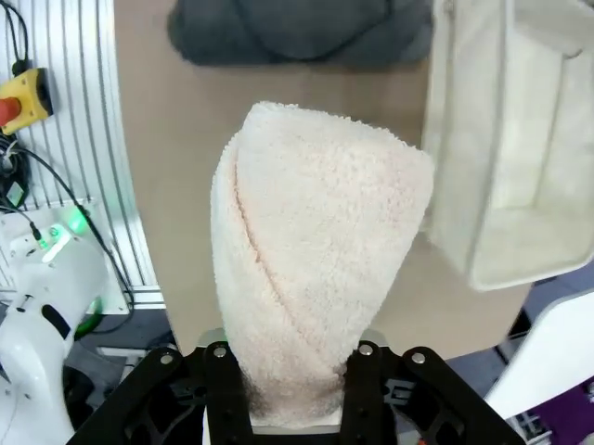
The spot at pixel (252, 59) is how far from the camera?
Close to 0.234 meters.

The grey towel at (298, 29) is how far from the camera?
Close to 0.217 meters.

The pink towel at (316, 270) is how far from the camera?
Close to 0.098 meters.

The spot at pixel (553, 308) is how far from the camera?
Close to 0.578 meters.

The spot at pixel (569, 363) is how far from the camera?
Close to 0.738 meters.

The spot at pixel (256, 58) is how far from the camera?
Close to 0.233 meters.

